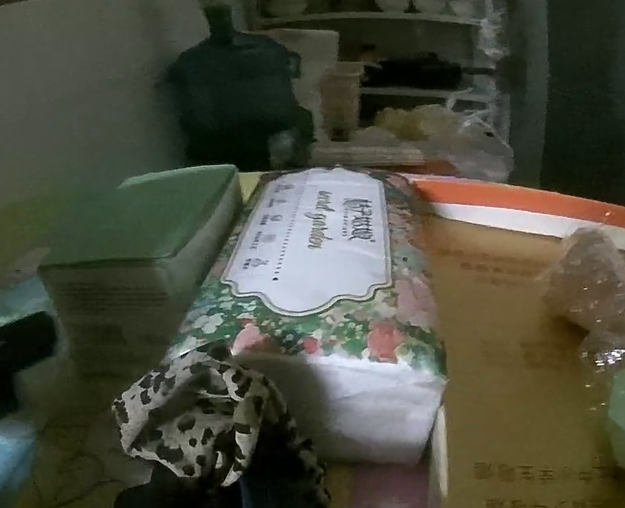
Input: camera to the point at (276, 5) distance pls
Answer in centimeters. Tell me briefly.
Output: Around 159.4 cm.
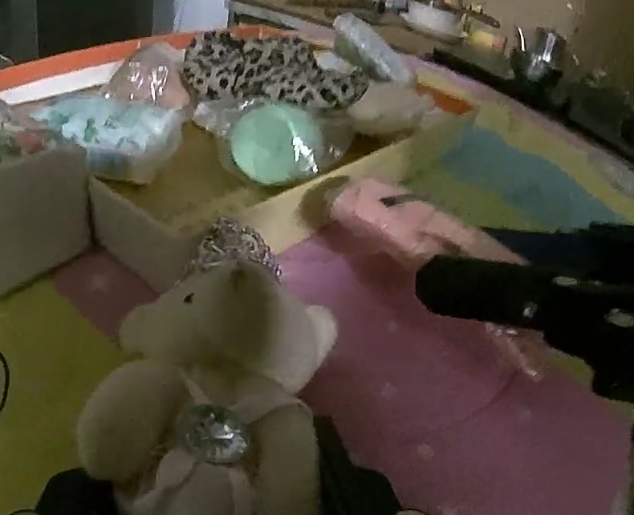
Input: camera to the point at (602, 293) distance pls
Answer in centimeters. Tell me briefly.
Output: Around 11.2 cm.
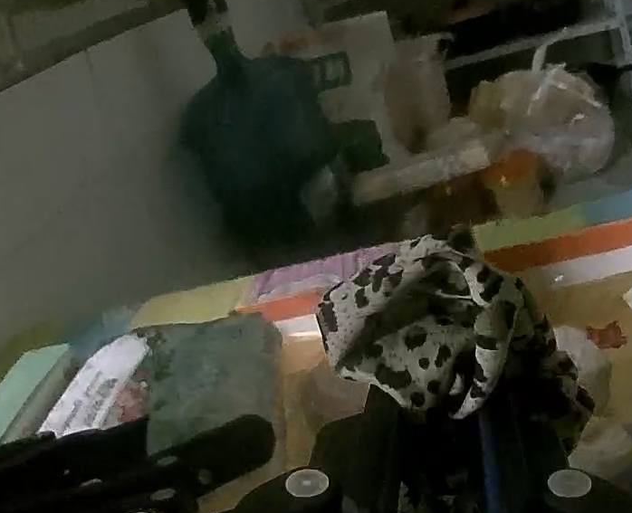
Input: camera to the point at (524, 487) distance pls
Answer in centimeters. Tell me briefly.
Output: Around 7.2 cm.
